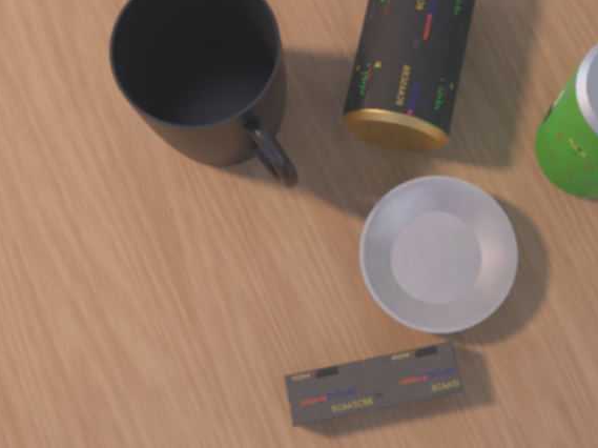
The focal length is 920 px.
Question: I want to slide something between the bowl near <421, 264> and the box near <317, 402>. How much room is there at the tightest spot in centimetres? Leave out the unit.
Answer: 0.5

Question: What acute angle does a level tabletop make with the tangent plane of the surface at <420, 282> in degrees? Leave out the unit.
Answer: 0

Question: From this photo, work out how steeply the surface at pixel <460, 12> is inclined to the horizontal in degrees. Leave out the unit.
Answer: 50

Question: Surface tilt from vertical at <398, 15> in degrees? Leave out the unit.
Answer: 70

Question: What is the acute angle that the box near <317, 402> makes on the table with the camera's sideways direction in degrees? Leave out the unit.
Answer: 11

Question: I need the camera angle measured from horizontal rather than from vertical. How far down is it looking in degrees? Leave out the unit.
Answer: 79

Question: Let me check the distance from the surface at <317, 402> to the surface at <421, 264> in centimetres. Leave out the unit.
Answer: 10.5

